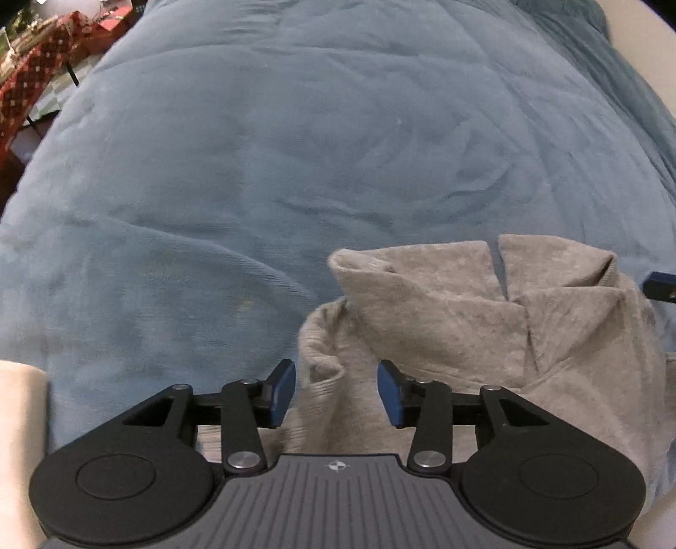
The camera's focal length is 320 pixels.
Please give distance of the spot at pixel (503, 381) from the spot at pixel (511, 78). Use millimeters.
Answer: 393
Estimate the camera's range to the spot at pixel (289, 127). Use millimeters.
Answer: 245
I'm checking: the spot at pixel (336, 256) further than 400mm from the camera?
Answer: No.
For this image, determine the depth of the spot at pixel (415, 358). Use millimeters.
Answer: 193
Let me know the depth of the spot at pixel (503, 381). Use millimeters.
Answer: 197
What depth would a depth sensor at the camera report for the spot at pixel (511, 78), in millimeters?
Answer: 307
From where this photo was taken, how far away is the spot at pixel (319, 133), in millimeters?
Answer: 247
